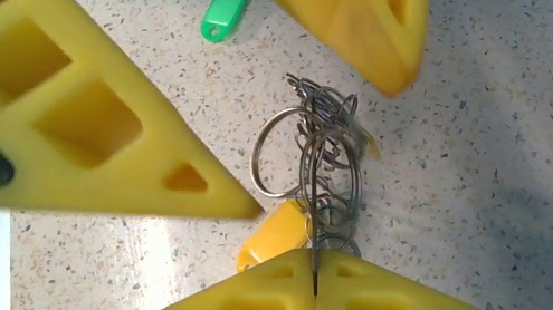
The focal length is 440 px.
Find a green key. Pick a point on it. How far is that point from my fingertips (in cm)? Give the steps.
Where the fingertips would meet: at (316, 272), depth: about 9.3 cm
Green key: at (225, 7), depth: about 26.6 cm
Ahead = object depth - fingertip depth = 26.6 - 9.3 = 17.3 cm
Right of the fingertips: about -5.3 cm
Down from the fingertips: about -9.7 cm
Distance = sqrt(ahead^2 + right^2 + down^2) = sqrt(17.3^2 + (-5.3)^2 + (-9.7)^2) = 20.5 cm
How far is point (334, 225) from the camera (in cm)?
21.3
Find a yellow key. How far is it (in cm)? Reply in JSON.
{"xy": [275, 234], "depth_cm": 21.5}
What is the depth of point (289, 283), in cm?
7.4
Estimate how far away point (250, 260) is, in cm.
21.3
